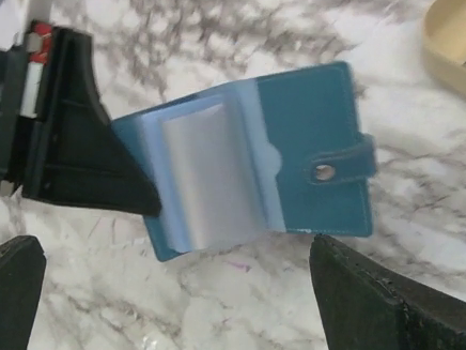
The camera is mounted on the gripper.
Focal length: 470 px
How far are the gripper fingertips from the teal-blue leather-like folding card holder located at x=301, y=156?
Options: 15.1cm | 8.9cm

15.1cm

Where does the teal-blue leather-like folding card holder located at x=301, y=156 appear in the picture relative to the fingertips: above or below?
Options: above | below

above

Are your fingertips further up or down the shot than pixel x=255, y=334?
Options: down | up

up

